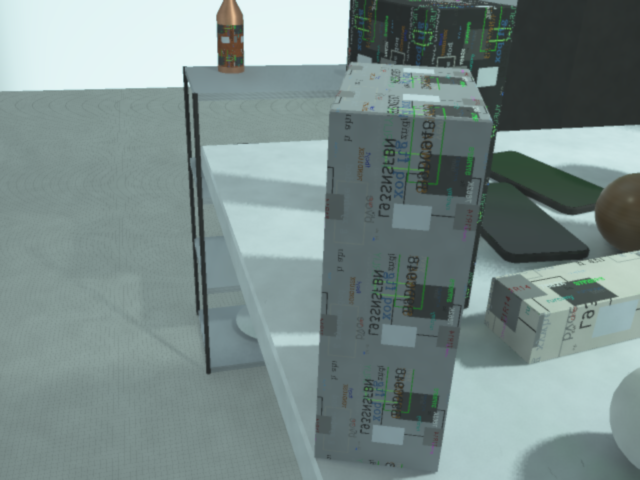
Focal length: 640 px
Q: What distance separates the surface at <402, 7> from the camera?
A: 34.7 cm
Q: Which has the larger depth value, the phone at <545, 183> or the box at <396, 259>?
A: The phone
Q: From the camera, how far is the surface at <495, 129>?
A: 39.0 cm
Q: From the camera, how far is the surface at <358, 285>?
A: 27.0 cm
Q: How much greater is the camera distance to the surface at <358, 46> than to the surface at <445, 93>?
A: 11.9 cm
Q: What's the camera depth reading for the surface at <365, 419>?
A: 30.1 cm
